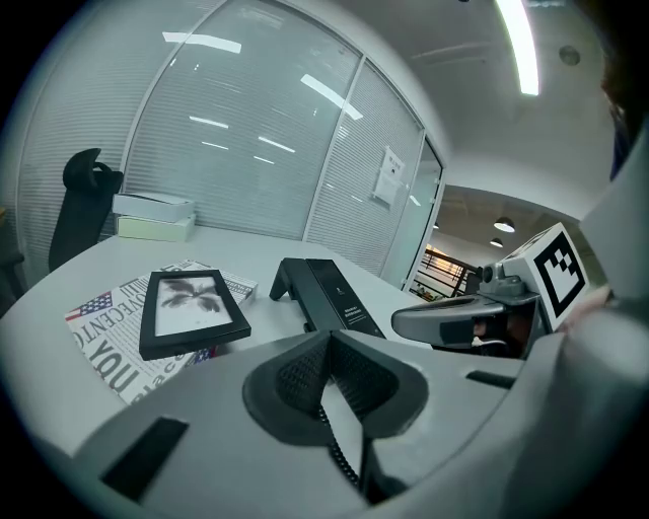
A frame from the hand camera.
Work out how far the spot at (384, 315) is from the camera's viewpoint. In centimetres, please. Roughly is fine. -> 36
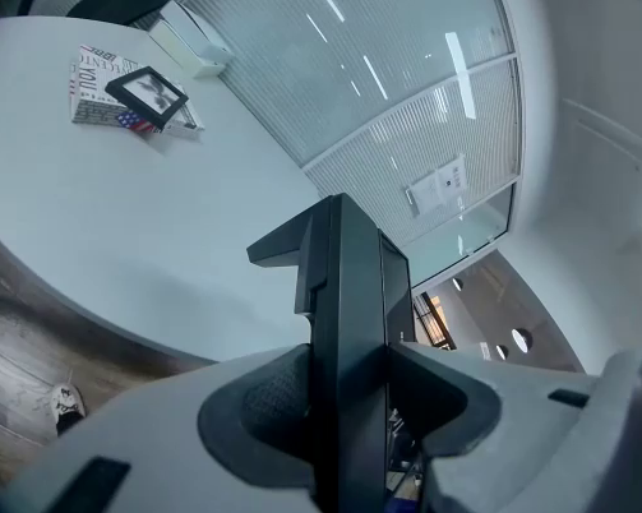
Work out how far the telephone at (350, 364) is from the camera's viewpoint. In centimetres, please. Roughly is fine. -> 10
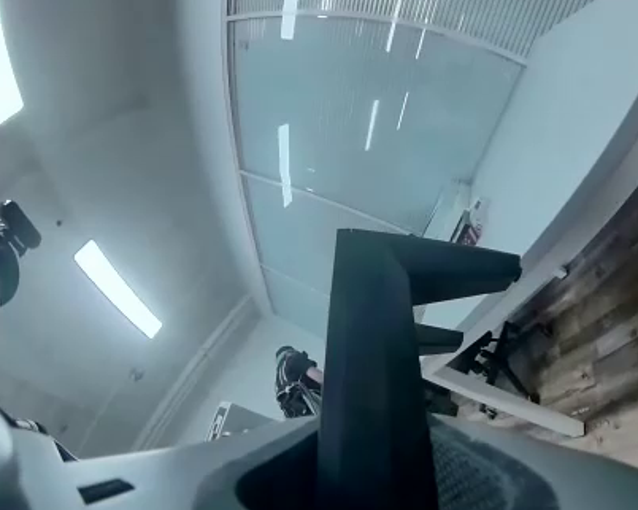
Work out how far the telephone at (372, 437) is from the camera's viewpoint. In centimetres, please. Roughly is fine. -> 7
